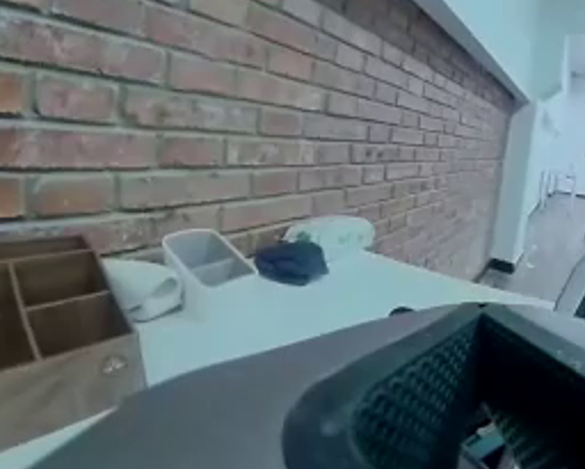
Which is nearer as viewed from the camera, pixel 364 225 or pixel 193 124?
pixel 193 124

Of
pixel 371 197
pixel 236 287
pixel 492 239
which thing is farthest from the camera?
pixel 492 239

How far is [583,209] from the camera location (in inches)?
137.06

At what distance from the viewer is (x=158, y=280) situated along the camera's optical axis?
1.586ft

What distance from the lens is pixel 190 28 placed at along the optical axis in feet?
1.633

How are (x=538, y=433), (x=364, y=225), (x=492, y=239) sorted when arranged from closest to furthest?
(x=538, y=433)
(x=364, y=225)
(x=492, y=239)

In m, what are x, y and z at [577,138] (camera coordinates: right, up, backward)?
(3.639, 1.143, -3.354)

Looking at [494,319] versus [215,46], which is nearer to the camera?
[494,319]

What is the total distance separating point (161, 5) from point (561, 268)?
3047mm

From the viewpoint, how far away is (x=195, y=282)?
0.499 meters

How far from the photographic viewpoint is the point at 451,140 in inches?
51.53

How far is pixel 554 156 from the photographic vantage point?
3.644 m

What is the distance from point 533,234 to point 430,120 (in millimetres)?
2817

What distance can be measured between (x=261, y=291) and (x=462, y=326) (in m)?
0.519

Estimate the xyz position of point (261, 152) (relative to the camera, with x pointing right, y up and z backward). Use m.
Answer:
(-0.061, 0.149, -0.673)

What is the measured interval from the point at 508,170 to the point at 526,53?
91.6cm

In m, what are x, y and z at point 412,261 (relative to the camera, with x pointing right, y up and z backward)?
(0.440, -0.118, -1.303)

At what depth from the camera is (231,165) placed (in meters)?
0.641

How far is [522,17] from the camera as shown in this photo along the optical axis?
1.287 meters

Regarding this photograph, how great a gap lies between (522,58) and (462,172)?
32.94 inches

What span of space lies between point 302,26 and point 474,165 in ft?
4.420

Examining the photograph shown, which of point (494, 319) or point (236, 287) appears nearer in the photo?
point (494, 319)

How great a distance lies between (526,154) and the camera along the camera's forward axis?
203.7 centimetres
